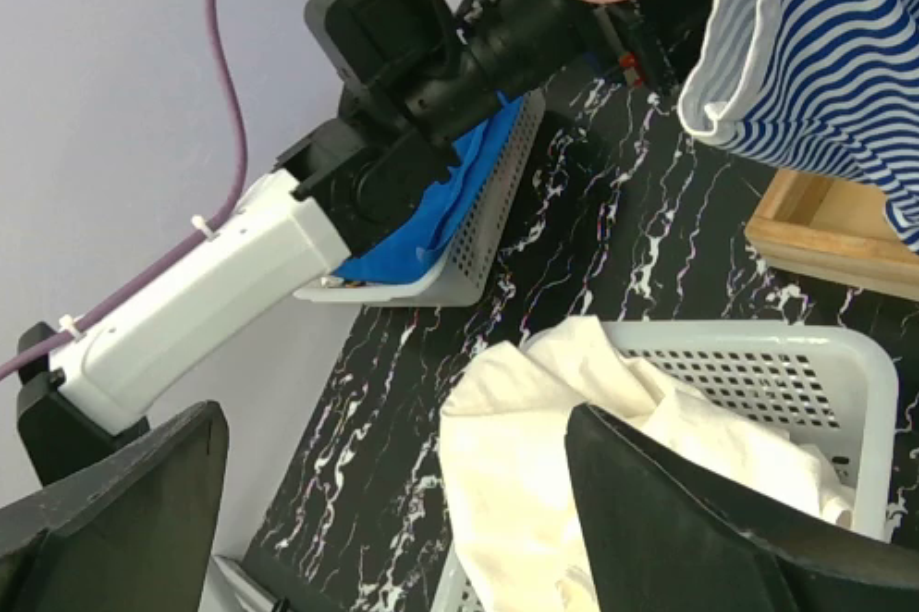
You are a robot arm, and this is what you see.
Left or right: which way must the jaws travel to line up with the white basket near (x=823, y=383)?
Right
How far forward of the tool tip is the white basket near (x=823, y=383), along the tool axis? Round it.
7in
